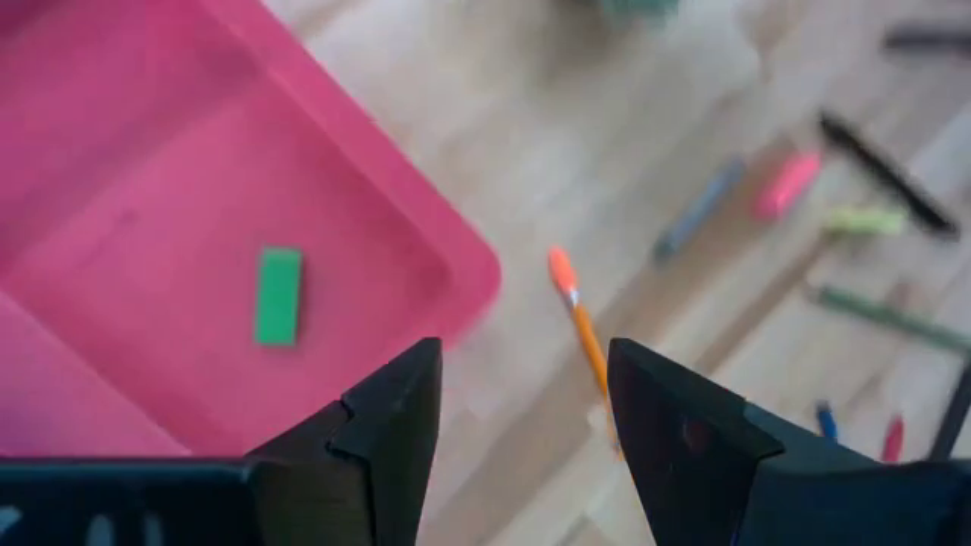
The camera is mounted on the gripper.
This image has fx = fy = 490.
(1) If you want to line up with the green eraser at (278, 293), is it a left or a right move? Tell me briefly.
Solution: Hmm, left.
(2) How far should I advance the hand so its fingertips are level with the green eraser at (278, 293)? Tell me briefly.
Solution: Looks like 0.141 m.
(3) What side-to-side motion aligns the claw with the green pencil at (835, 298)? Tell me briefly.
Solution: Just about 0.233 m right.
(4) Tell me the distance from the viewpoint to the green pencil at (835, 298). Tell me briefly.
Solution: The camera is 0.342 m from the green pencil at (835, 298).
